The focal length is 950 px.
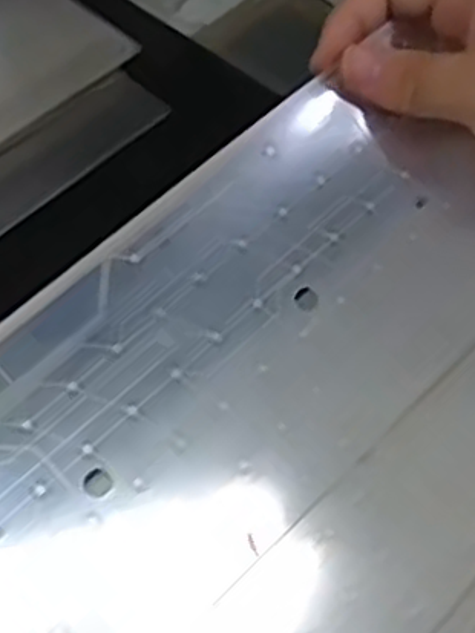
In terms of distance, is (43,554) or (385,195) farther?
(385,195)

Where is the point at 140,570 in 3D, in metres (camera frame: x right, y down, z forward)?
(-0.029, 0.078, 0.297)

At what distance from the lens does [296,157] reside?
0.337 metres

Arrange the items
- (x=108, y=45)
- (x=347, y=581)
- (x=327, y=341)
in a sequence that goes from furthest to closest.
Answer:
(x=108, y=45) → (x=327, y=341) → (x=347, y=581)

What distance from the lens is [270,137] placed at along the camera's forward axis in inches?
13.23

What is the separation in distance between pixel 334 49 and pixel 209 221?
76mm

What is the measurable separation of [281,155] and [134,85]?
13.9 centimetres

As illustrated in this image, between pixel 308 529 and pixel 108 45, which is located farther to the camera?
pixel 108 45

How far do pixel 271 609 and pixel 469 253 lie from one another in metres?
0.146

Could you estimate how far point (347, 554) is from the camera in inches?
11.89

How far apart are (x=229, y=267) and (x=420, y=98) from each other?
0.294ft

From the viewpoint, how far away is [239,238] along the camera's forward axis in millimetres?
332

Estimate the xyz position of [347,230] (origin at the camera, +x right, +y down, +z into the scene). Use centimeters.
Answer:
(4.0, -3.1, 34.1)

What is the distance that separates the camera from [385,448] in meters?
0.322

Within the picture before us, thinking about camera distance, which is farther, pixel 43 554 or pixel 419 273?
pixel 419 273

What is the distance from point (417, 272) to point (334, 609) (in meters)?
0.123

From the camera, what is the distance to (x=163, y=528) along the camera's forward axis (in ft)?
0.996

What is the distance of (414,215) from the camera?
34.7 centimetres

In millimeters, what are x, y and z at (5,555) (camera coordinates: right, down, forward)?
(-70, 73, 299)

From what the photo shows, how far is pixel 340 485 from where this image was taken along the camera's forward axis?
1.029ft

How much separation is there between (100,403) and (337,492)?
8.3 cm

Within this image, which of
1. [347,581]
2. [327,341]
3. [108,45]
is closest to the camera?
[347,581]

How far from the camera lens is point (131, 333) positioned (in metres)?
0.320
